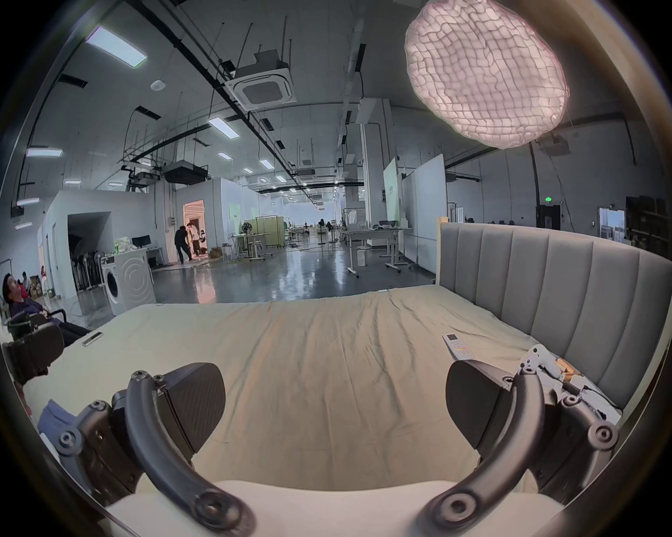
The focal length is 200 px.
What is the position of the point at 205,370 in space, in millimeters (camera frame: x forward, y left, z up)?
(74, 63, -49)

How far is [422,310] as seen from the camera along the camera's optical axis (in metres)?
0.77

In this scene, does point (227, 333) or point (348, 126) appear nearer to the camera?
point (227, 333)

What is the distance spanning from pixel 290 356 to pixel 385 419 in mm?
329

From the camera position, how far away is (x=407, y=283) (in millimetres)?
2691

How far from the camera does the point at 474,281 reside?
73.0cm

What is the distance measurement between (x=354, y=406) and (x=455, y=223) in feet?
3.00

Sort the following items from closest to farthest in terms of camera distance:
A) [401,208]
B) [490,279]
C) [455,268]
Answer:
[490,279] < [455,268] < [401,208]

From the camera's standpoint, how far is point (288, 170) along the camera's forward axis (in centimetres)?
711.1

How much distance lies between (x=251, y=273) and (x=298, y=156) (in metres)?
5.53

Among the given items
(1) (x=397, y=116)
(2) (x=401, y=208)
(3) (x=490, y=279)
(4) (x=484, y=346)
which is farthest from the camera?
(1) (x=397, y=116)

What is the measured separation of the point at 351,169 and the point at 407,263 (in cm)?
487.7

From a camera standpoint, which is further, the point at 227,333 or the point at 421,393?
the point at 227,333

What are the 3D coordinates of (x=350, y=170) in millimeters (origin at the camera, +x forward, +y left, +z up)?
(6872, -518, 3706)

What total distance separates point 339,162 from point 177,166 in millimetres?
5855

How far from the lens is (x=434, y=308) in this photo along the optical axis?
0.77 meters

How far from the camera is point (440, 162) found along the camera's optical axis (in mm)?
2219

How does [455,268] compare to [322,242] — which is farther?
[322,242]

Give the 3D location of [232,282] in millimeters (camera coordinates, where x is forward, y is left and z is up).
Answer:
(3380, 1940, -253)

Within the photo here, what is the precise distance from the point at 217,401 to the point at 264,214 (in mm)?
7665

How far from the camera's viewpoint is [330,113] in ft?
17.73

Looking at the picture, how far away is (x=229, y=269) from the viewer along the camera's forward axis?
14.754ft

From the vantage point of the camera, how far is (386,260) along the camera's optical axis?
14.045 ft
